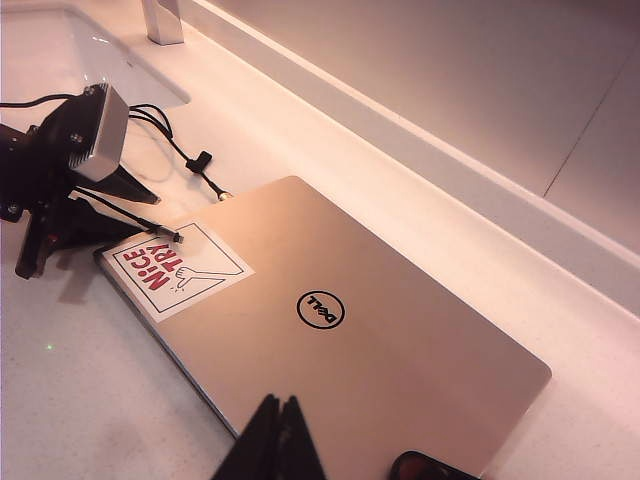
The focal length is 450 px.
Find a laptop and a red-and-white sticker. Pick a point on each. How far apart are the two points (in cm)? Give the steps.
Laptop: pixel (281, 299), depth ≈ 37.7 cm
Red-and-white sticker: pixel (170, 275), depth ≈ 37.6 cm
Gap across the image ≈ 9.3 cm
Depth gap = 37.7 - 37.6 = 0.1 cm
Total distance = √(gap across the image² + depth gap²) = √(9.3² + 0.1²) = 9.3 cm
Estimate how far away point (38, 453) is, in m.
0.281
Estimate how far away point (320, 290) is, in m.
0.393
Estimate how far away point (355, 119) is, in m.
0.642
